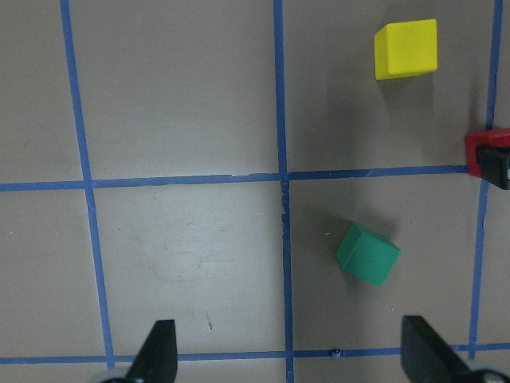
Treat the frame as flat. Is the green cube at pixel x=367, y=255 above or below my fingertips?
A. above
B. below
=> A.
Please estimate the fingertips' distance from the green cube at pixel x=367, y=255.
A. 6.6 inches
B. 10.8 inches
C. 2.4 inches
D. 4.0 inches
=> B.
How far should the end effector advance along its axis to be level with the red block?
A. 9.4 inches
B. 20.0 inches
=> A.
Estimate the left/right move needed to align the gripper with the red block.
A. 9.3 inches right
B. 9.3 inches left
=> A.
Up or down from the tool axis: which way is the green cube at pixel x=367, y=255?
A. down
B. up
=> A.
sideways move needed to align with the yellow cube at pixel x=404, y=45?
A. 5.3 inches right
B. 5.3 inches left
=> A.
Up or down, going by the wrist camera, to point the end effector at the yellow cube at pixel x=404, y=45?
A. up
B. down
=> A.
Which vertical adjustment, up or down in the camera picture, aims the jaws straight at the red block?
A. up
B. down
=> A.
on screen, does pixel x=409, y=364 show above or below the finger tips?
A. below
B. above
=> A.
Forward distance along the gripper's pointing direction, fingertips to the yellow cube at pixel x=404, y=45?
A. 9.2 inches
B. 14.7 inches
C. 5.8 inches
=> A.
